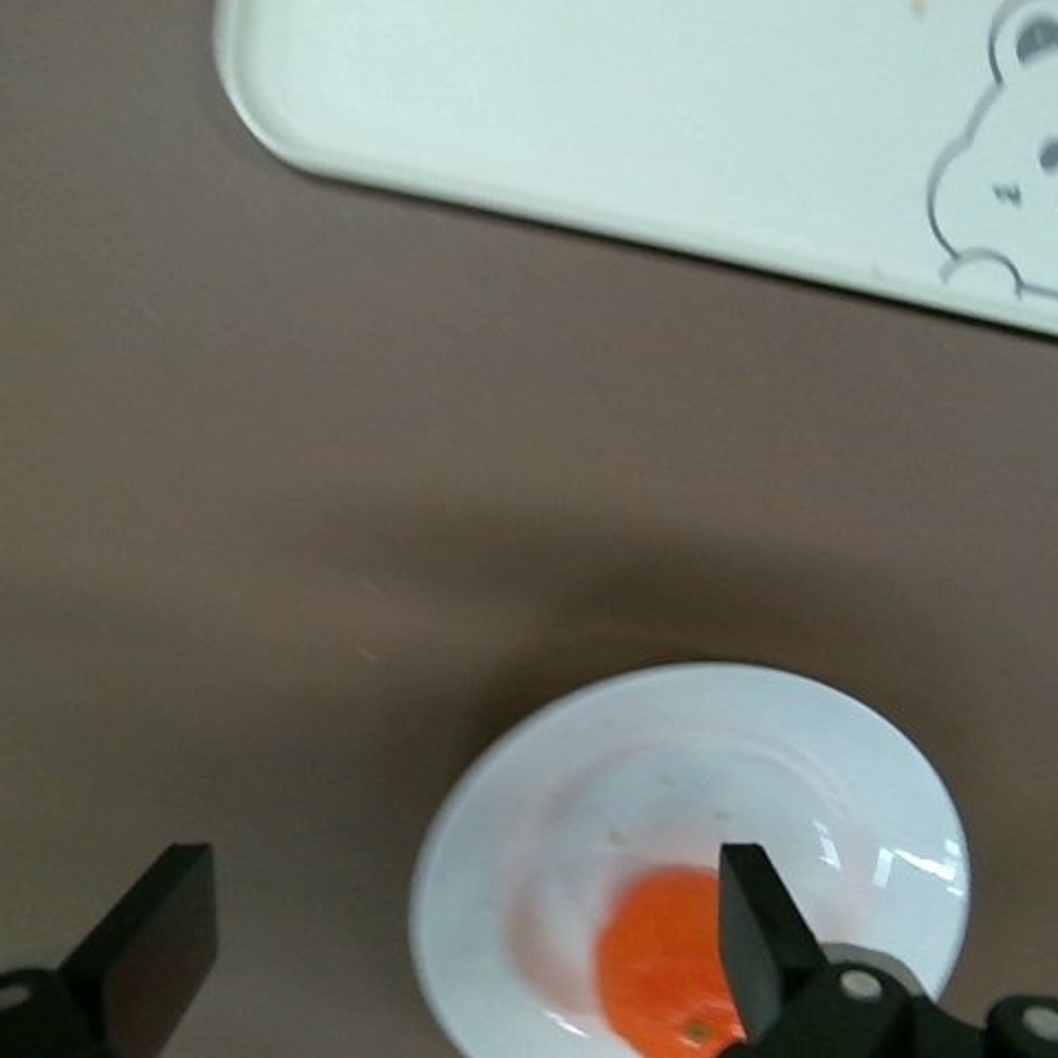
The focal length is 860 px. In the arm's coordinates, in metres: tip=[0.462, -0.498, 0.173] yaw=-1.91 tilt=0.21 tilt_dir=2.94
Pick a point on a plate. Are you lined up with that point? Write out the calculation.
Plate: pixel (655, 765)
Going straight down, the gripper lands at: (481, 563)
Offset right in the image ≈ 0.065 m
Offset up in the image ≈ -0.076 m
Image right, in the arm's axes = (cos(yaw), sin(yaw)) = (cos(-1.91), sin(-1.91)) = (-0.333, -0.943)
Image up, in the arm's axes = (-sin(yaw), cos(yaw)) = (0.943, -0.333)
Move = offset right × image right + offset up × image up = 0.065 × (-0.333, -0.943) + (-0.076) × (0.943, -0.333) = (-0.093, -0.036) m
Target = tip + move = (0.462, -0.498) + (-0.093, -0.036) = (0.369, -0.534) m
Length of the move = √((-0.093)² + (-0.036)²) = 0.100 m
Lined up (within 0.02 m)? 0.100 ≥ 0.02, so no
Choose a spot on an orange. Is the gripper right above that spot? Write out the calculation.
Orange: pixel (664, 992)
Going straight down, the gripper lands at: (481, 563)
Offset right in the image ≈ 0.064 m
Offset up in the image ≈ -0.155 m
Image right, in the arm's axes = (cos(yaw), sin(yaw)) = (cos(-1.91), sin(-1.91)) = (-0.333, -0.943)
Image up, in the arm's axes = (-sin(yaw), cos(yaw)) = (0.943, -0.333)
Move = offset right × image right + offset up × image up = 0.064 × (-0.333, -0.943) + (-0.155) × (0.943, -0.333) = (-0.167, -0.009) m
Target = tip + move = (0.462, -0.498) + (-0.167, -0.009) = (0.295, -0.507) m
Length of the move = √((-0.167)² + (-0.009)²) = 0.167 m
Lined up (within 0.02 m)? 0.167 ≥ 0.02, so no
